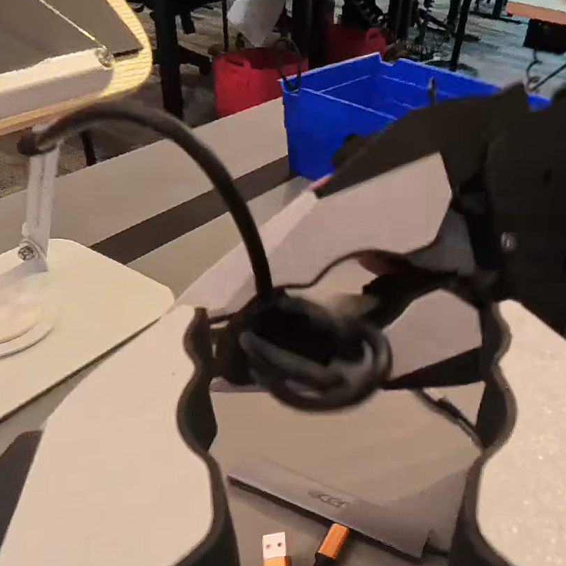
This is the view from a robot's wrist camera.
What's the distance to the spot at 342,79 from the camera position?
74.5 cm

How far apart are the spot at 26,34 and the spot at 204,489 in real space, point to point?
38.3 cm

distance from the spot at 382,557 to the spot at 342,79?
60.7 cm

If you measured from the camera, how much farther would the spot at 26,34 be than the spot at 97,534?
31.6 cm

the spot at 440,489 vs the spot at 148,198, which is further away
the spot at 148,198

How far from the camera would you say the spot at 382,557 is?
29.0 cm

